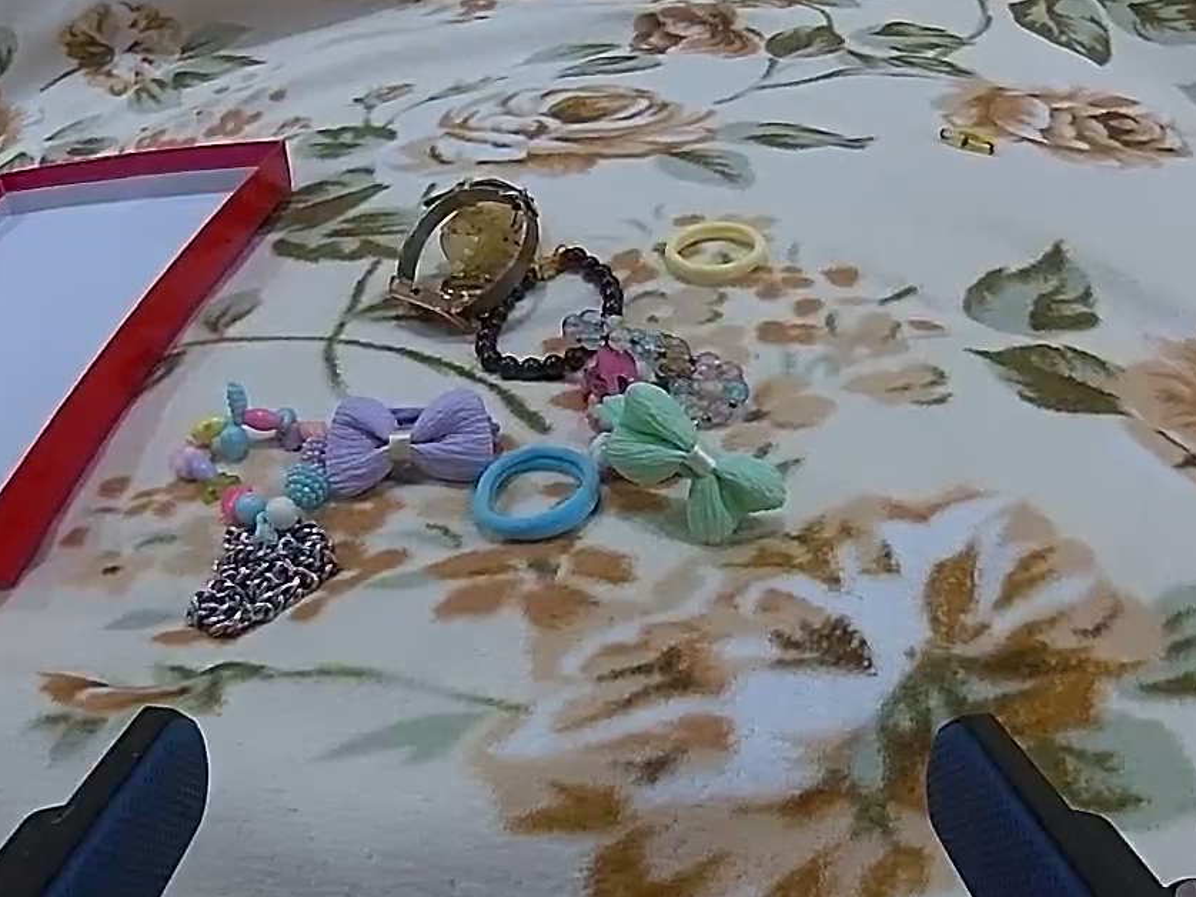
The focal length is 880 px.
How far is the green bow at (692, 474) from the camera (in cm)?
22.2
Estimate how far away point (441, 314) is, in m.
0.33
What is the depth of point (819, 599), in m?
0.19
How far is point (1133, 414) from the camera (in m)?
0.23
